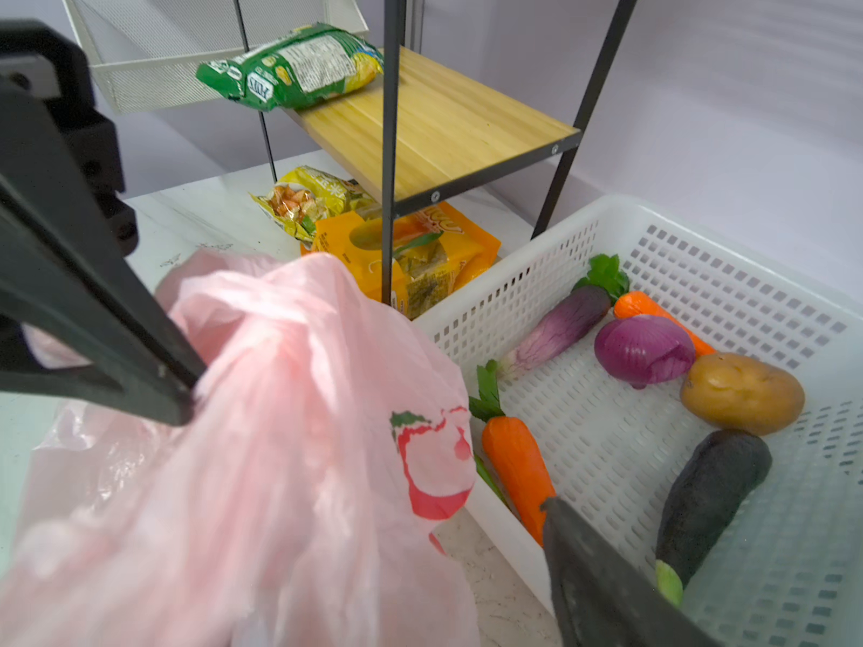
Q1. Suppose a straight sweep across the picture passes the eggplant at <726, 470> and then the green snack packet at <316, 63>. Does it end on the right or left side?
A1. Left.

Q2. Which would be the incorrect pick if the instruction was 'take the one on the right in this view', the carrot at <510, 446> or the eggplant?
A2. The carrot.

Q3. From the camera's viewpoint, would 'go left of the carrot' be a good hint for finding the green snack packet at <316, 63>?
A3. Yes.

